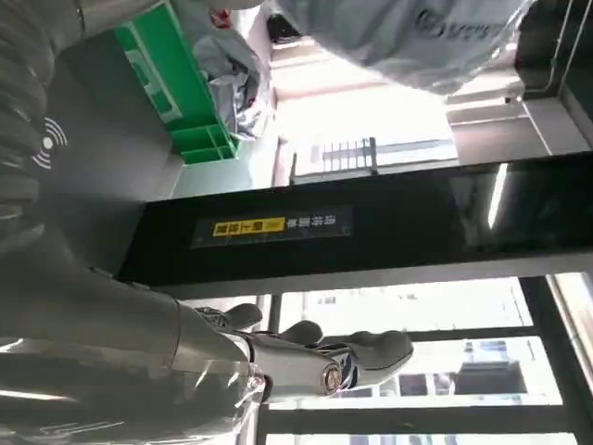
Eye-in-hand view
**Question:** Does the spot at x=194, y=91 lie farther from the camera than the spot at x=403, y=256?
**Answer:** yes

**Question:** Find the green bin and give the pixel.
**Answer:** x=182, y=87

